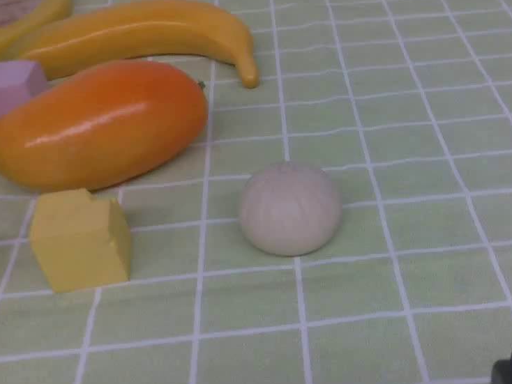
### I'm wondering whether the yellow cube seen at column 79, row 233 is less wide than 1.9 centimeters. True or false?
false

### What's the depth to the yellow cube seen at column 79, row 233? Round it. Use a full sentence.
Looking through the camera, the yellow cube seen at column 79, row 233 is about 0.29 meters away.

